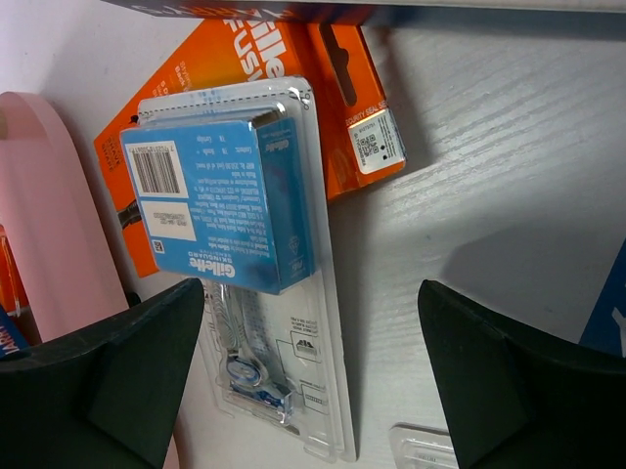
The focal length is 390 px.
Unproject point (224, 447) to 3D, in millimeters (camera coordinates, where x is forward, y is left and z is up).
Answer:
(277, 63, -156)

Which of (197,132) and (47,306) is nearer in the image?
(197,132)

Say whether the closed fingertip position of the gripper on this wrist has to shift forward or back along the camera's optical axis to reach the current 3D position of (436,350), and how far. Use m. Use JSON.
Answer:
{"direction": "back", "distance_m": 0.026}

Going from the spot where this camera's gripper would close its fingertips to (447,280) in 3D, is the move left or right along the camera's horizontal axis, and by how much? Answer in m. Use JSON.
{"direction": "right", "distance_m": 0.058}

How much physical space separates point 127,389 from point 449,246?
0.12m

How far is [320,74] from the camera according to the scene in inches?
5.94

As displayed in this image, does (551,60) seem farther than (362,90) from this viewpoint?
No

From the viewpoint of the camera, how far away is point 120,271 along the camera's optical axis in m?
0.31

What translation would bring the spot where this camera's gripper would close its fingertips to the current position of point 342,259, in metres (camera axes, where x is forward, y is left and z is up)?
(0.034, -0.018, 0.006)

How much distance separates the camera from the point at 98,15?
0.873ft

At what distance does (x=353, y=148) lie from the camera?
0.15 m

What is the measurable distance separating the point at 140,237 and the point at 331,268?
0.14 meters

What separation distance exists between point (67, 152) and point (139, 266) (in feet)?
0.40

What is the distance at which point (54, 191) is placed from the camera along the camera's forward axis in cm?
30.6

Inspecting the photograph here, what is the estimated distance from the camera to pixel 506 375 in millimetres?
79

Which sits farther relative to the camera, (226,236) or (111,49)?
(111,49)

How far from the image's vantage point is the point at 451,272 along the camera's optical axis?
15.3 centimetres

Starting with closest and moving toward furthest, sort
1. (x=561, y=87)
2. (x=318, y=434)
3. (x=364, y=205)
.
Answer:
1. (x=561, y=87)
2. (x=364, y=205)
3. (x=318, y=434)

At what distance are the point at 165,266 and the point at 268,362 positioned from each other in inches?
2.92

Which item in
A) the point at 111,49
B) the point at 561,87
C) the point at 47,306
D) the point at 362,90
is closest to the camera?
the point at 561,87

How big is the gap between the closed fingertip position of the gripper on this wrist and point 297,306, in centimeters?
3.4

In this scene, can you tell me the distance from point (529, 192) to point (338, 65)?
8.3 centimetres

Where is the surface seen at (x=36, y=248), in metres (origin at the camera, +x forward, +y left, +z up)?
(0.353, 0.254, -0.014)

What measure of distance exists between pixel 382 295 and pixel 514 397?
98 mm

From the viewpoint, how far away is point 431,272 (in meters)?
0.16

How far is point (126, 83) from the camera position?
26.2cm

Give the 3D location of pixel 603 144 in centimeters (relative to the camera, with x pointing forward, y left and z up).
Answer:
(11.7, -9.0, 2.7)
